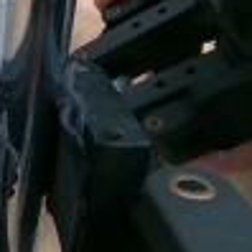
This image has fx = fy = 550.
Can you tell how far the spot at pixel [207, 166] is from the camera?
Roughly 20 cm
what is distance of the spot at pixel [103, 108] to the camera
Roughly 9 cm
What's the distance to the spot at pixel [69, 146] from the camera position?
Roughly 9 cm
camera-to-spot at pixel [242, 52] minus camera-to-spot at pixel [92, 187]?
Roughly 9 cm
What's the extra depth of the spot at pixel [138, 9] beyond the spot at pixel [6, 108]?
Roughly 12 cm
How far does the spot at pixel [92, 187] sit from the spot at pixel [6, 108]?
Roughly 2 cm
How far apart are the spot at pixel [138, 9] and the spot at pixel [103, 108] in real space, point to point?
Roughly 12 cm
Please estimate how far the spot at pixel [69, 146] lies from the spot at pixel [207, 166].
Roughly 12 cm
